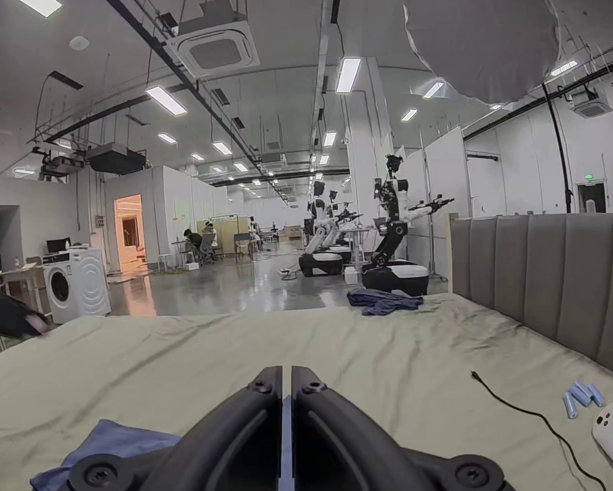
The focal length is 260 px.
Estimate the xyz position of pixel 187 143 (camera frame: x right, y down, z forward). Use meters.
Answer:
(-3.872, -3.442, 7.686)

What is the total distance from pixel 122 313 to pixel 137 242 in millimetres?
5145

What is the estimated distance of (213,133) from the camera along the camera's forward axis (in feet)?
24.84

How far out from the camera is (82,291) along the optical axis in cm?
217.5

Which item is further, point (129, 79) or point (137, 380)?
point (129, 79)

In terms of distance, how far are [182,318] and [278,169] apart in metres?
7.95

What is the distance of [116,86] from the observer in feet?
15.91

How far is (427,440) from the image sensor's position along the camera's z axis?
1.046 ft

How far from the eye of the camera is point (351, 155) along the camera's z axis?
21.178 ft

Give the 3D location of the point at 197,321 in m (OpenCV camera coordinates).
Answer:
(-0.462, 0.320, 1.015)

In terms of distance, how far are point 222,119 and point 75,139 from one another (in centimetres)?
477.6

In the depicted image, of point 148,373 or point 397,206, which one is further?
point 397,206

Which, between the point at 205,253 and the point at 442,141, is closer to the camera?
the point at 442,141

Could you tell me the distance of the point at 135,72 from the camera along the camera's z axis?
181.73 inches

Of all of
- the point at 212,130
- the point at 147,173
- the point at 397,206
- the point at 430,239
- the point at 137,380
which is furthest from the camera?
the point at 212,130

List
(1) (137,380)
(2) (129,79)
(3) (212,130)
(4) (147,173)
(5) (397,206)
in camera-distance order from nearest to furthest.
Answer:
(1) (137,380)
(5) (397,206)
(2) (129,79)
(4) (147,173)
(3) (212,130)

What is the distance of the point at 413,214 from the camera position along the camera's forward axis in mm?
2526

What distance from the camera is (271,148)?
877.6cm

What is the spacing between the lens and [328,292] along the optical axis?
10.829 ft

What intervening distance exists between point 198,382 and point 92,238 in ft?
27.18

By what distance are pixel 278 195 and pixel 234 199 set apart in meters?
1.42

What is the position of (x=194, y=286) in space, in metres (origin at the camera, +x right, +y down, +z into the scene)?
(-2.021, 0.730, 4.387)

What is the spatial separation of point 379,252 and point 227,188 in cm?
652.9
